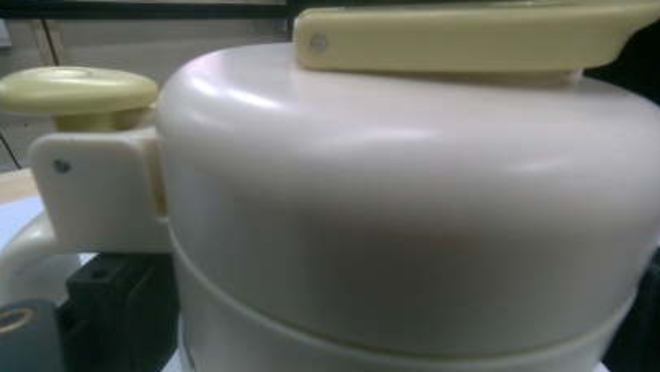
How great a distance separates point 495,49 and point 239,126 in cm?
4.0

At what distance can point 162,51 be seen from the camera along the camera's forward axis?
4.422 ft

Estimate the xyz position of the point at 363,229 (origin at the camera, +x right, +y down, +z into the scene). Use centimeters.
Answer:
(0.4, 0.5, 4.4)

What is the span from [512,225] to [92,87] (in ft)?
0.232

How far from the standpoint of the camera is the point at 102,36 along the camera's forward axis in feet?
3.916

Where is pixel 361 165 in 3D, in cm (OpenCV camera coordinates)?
(0.4, -0.2, 4.3)

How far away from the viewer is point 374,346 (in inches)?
1.99

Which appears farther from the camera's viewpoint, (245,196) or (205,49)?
(205,49)

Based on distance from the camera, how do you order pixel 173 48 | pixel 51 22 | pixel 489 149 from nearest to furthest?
pixel 489 149
pixel 51 22
pixel 173 48

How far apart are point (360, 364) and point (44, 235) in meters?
0.070

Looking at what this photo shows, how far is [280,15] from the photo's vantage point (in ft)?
4.722

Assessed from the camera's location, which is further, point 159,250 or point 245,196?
point 159,250

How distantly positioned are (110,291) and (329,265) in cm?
4.1

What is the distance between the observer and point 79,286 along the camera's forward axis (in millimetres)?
61

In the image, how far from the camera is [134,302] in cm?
6.4

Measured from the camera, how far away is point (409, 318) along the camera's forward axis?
4.8 centimetres

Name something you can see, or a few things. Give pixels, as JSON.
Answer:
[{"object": "knob", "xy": [74, 87]}]

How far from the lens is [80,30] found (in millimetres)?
1148
